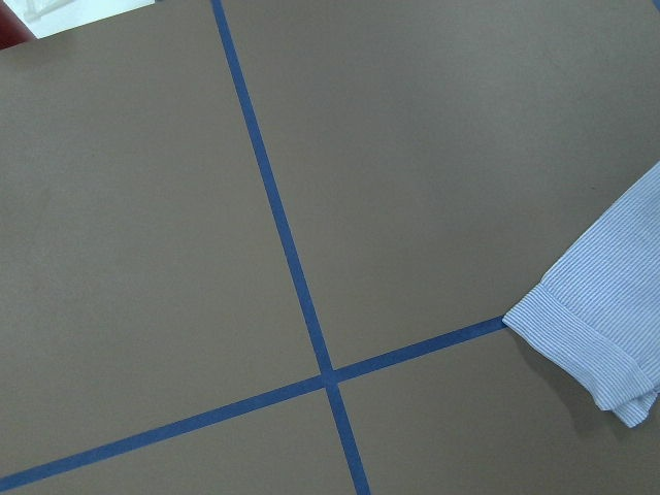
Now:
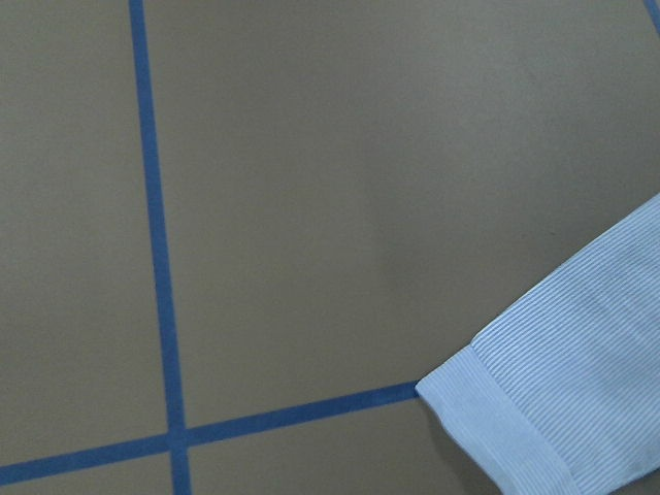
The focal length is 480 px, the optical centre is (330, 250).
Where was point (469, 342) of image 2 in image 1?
[539, 281]
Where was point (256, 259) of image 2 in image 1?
[363, 240]
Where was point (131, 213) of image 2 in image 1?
[265, 220]
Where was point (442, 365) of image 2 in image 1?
[521, 300]
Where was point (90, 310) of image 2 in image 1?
[249, 294]
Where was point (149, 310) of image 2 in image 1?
[291, 288]
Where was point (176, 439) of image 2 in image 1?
[328, 378]
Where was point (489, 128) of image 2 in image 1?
[528, 113]
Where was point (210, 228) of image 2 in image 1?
[325, 222]
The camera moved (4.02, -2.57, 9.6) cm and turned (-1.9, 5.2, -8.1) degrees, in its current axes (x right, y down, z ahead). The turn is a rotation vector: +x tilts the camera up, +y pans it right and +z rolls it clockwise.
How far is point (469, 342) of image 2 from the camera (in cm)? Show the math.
Match in image 1: (539, 281)
Lens distortion: small
Corrected for the turn = (539, 281) rotated by (1.9, -5.2, 8.1) degrees = (484, 289)
Parallax in y = 289 - 342 = -53 px
Pixels from centre = 289 - 250 = 39 px
Depth = (focal length · move down - pixels from centre · move ahead) / parallax = (480 · (-2.57) - 39 · 9.6) / (-53) = (-1233.6 - 374.4) / (-53) = -1608 / (-53) = 30.3 cm
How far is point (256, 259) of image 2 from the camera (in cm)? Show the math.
Match in image 1: (363, 240)
Lens distortion: small
Corrected for the turn = (363, 240) rotated by (1.9, -5.2, 8.1) degrees = (322, 226)
Parallax in x = 322 - 256 = 66 px
Pixels from centre = 322 - 330 = -8 px
Depth = (focal length · move right - pixels from centre · move ahead) / parallax = (480 · 4.02 - (-8) · 9.6) / 66 = (1929.6 - (-76.8)) / 66 = 2006.4 / 66 = 30.4 cm
